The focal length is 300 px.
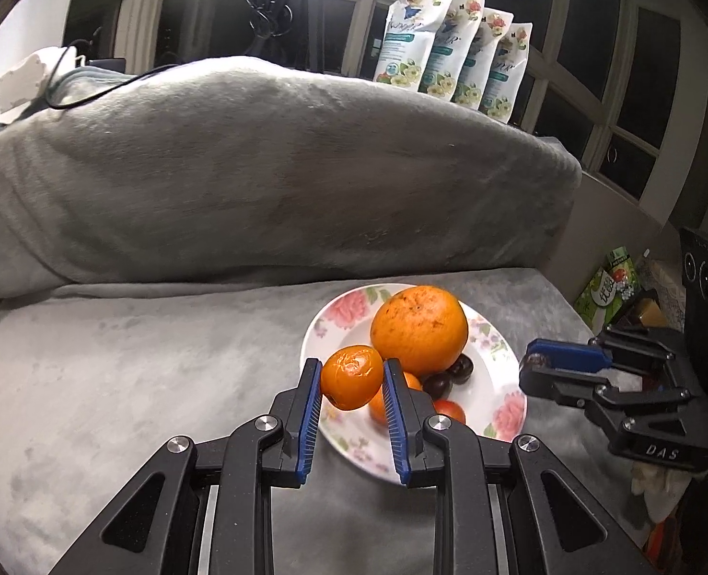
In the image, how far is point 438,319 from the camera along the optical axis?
0.645 ft

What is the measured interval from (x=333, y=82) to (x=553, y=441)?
0.352 metres

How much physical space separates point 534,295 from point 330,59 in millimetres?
957

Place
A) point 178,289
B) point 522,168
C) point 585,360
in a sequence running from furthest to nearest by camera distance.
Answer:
point 522,168, point 178,289, point 585,360

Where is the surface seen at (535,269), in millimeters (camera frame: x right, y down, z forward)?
(293, -30, 411)

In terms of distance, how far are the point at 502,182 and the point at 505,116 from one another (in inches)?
9.20

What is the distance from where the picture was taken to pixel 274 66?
0.593 feet

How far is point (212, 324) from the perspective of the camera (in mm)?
229

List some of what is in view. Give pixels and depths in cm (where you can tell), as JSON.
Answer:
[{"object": "red fruit", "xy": [449, 411]}, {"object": "white adapter", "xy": [23, 83]}, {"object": "floral plate", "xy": [503, 356], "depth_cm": 22.8}, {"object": "small mandarin", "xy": [351, 377], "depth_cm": 10.8}, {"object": "thick grey cushion", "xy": [262, 174], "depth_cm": 20.6}]

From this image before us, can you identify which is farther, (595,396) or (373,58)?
(373,58)

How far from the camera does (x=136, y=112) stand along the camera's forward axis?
0.140 meters

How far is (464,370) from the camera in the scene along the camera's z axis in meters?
0.220

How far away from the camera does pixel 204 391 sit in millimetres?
184

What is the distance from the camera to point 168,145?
0.165m

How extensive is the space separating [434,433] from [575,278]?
0.696 meters

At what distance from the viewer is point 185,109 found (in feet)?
0.512

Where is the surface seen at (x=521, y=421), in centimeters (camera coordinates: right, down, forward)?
(12.3, 9.8, 17.5)

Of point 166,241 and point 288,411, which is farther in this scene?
point 166,241
